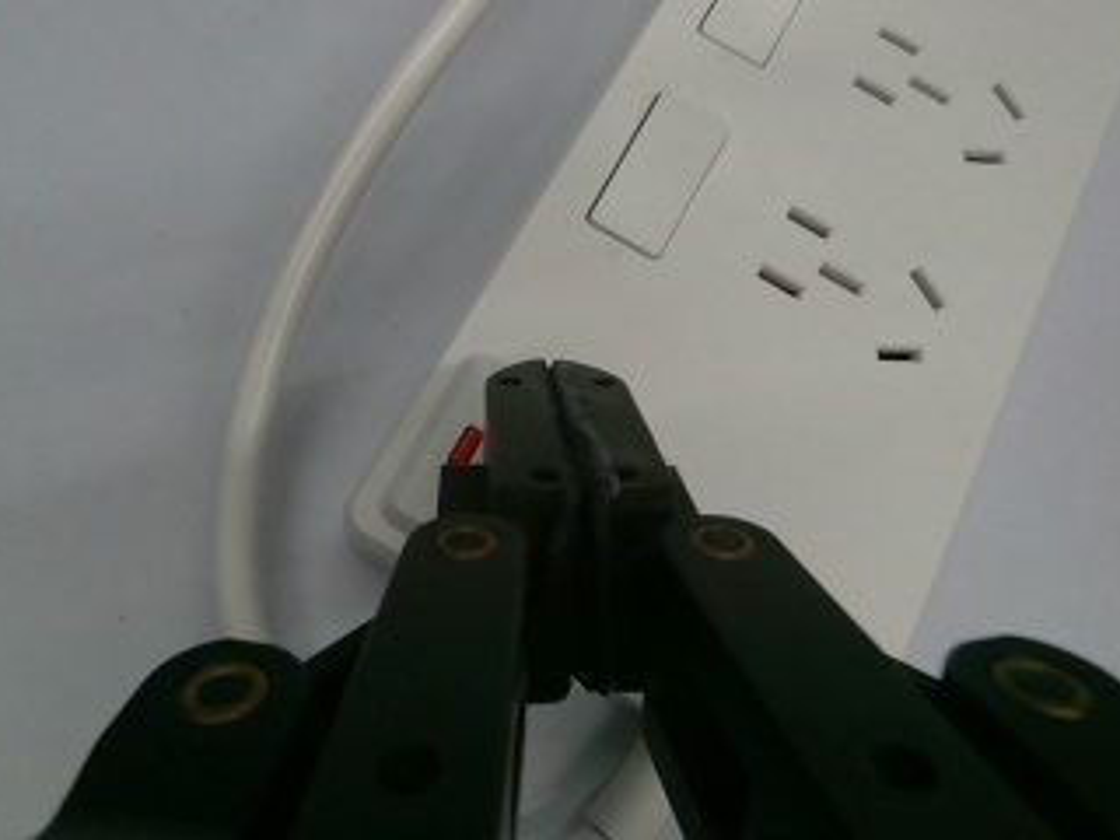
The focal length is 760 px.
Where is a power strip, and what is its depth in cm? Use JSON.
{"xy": [782, 253], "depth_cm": 12.7}
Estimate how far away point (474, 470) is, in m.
0.09
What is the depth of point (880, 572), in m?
0.12
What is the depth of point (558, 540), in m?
0.08
